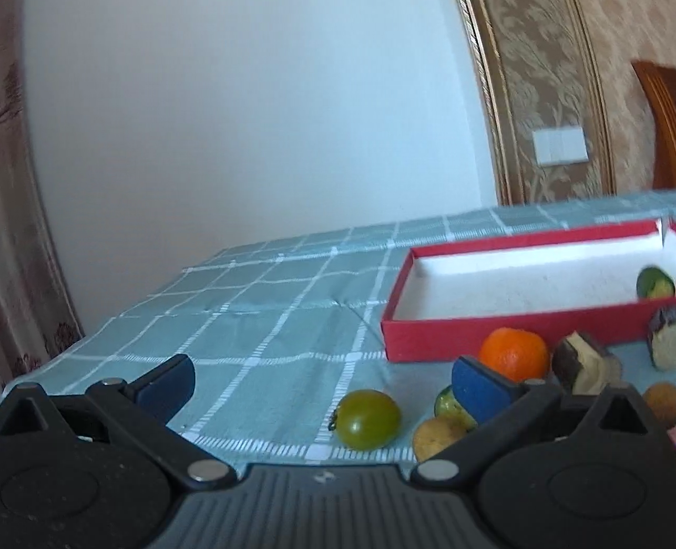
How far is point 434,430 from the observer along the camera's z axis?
168mm

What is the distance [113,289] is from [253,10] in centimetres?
83.9

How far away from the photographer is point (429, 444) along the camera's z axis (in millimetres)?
164

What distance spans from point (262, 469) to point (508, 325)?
0.212 m

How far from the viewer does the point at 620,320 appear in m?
0.208

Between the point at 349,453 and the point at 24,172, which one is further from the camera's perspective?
the point at 24,172

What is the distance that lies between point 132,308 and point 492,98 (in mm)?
867

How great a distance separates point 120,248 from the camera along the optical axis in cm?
94.2

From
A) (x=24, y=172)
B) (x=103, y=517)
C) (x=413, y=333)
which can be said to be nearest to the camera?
(x=103, y=517)

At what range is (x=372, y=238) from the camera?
65.6cm

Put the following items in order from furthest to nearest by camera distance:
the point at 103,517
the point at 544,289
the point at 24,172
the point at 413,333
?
the point at 24,172 > the point at 544,289 > the point at 413,333 > the point at 103,517

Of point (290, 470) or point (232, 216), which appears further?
point (232, 216)

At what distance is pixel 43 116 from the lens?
2.680ft

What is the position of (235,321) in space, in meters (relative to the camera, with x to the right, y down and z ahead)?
(-0.109, 0.051, 0.408)

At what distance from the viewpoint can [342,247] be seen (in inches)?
25.13

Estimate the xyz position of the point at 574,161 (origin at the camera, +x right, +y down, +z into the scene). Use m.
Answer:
(0.628, -0.292, 0.869)

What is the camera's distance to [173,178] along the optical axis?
907 millimetres

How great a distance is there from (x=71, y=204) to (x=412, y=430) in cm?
107.8

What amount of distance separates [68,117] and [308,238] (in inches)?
30.62

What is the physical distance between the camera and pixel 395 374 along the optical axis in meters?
0.262

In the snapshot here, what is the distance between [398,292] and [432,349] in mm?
84

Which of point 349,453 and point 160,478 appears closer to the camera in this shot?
point 160,478

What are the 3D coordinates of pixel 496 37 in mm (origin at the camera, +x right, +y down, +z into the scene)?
(396, -577, 775)
